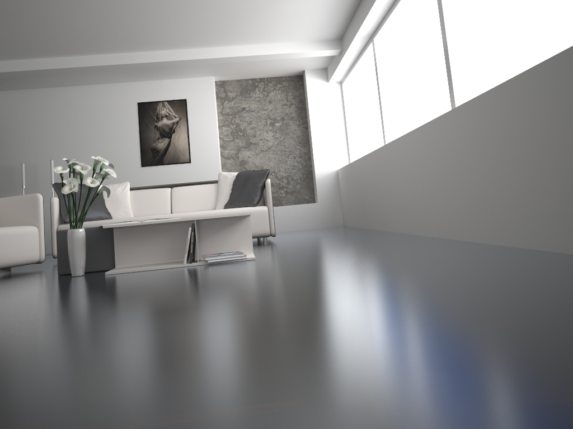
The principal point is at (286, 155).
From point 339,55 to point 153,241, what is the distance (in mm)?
4157

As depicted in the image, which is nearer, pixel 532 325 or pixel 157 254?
pixel 532 325

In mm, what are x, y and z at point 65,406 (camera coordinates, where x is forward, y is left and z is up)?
(851, 382, -434)

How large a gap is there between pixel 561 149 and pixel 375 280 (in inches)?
40.6

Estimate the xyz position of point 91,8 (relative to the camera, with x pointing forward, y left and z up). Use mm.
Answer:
(4941, 1956, 1480)

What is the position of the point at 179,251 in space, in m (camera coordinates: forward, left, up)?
(3.50, 0.76, -0.69)

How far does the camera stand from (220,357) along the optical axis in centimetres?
106

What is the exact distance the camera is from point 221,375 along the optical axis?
94 cm

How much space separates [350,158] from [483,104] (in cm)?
482

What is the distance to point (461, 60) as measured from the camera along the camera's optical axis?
3.74 m

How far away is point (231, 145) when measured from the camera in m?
7.88

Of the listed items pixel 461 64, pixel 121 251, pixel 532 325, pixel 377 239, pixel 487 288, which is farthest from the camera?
pixel 377 239

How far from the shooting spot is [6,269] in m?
4.10

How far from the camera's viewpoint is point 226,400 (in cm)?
81

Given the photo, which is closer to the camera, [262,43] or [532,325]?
[532,325]

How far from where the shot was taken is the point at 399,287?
67.3 inches

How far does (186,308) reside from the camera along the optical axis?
1.70m

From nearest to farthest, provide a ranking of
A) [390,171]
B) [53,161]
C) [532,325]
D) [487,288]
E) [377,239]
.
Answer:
[532,325]
[487,288]
[377,239]
[390,171]
[53,161]

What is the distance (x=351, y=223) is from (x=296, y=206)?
0.99m

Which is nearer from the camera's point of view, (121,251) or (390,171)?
(121,251)

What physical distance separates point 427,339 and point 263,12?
15.8 feet

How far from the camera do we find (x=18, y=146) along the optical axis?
7.38m

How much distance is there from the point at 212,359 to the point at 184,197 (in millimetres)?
4728
